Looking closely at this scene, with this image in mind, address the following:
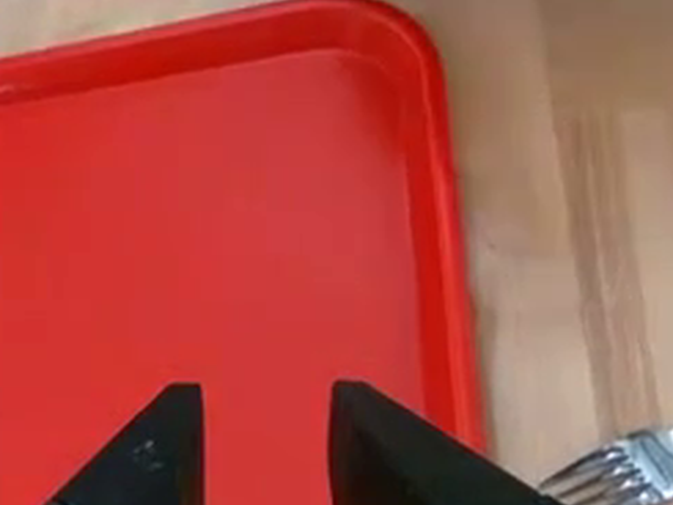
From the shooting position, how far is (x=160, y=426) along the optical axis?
0.289 ft

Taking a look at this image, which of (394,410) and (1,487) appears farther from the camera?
(1,487)

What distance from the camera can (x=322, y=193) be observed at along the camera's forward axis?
435 millimetres

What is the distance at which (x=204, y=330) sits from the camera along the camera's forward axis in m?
0.412

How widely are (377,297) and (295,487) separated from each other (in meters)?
0.091

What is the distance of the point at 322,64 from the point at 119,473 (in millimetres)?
413

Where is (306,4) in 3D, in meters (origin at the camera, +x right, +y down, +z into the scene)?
(-0.017, -0.127, 0.462)

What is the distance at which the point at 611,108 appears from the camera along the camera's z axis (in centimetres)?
42.9

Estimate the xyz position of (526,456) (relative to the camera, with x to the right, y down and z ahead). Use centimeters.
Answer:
(7.2, 8.0, 36.2)

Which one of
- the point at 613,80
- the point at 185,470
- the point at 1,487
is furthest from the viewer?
the point at 613,80

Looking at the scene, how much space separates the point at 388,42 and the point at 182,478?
395 mm

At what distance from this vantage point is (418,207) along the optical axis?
41.4cm

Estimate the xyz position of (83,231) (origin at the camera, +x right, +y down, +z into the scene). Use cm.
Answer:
(-13.2, -1.1, 45.1)

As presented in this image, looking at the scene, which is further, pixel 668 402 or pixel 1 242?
pixel 1 242

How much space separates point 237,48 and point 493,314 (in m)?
0.199

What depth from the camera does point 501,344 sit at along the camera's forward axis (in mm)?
385

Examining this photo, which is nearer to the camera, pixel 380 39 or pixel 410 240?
pixel 410 240

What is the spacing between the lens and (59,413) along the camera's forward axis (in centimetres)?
40.5

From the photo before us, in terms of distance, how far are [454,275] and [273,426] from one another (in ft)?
0.327

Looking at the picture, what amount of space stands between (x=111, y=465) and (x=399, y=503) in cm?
2.6

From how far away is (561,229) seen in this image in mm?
405

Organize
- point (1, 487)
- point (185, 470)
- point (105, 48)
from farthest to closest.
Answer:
point (105, 48)
point (1, 487)
point (185, 470)

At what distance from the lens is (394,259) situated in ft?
1.351
